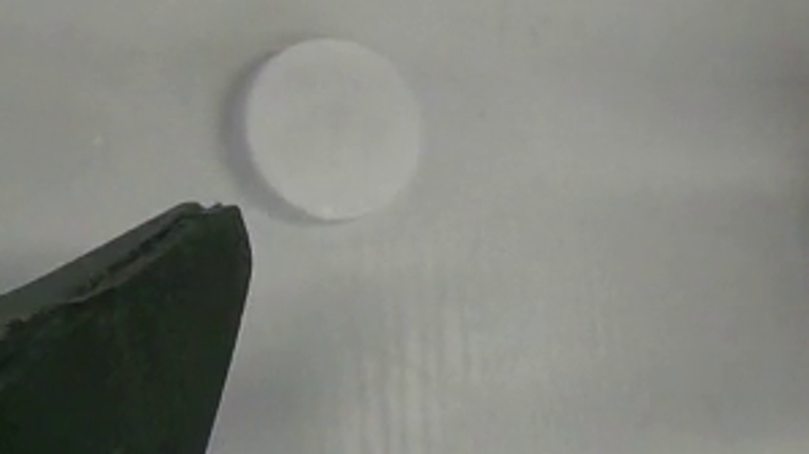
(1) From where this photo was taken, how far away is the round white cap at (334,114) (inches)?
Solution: 8.7 in
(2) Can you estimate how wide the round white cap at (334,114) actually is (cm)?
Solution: 3.7 cm
